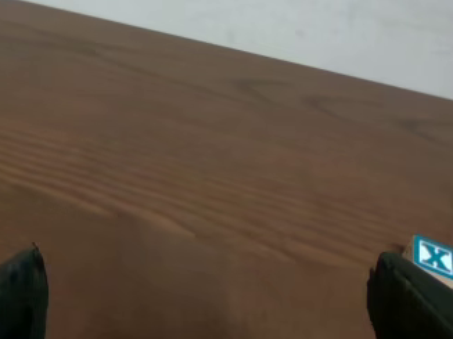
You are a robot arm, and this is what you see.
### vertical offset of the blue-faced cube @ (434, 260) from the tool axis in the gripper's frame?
Down: 14.6 cm

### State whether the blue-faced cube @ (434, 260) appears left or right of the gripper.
Right

